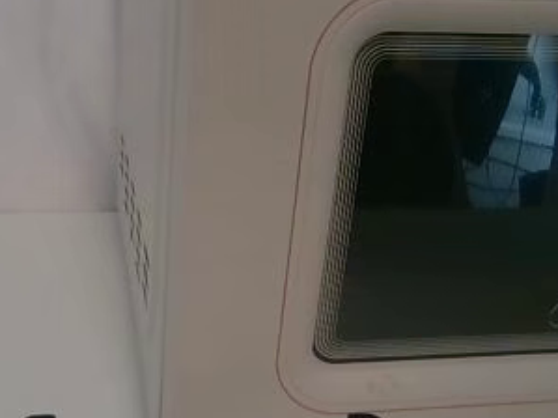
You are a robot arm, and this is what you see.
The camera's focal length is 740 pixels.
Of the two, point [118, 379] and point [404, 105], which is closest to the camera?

Point [404, 105]

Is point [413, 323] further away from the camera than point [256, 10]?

Yes

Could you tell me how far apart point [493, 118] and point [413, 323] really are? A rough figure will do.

8cm

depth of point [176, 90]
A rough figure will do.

23cm

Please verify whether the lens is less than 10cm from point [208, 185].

No

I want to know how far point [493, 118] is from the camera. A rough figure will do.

26cm

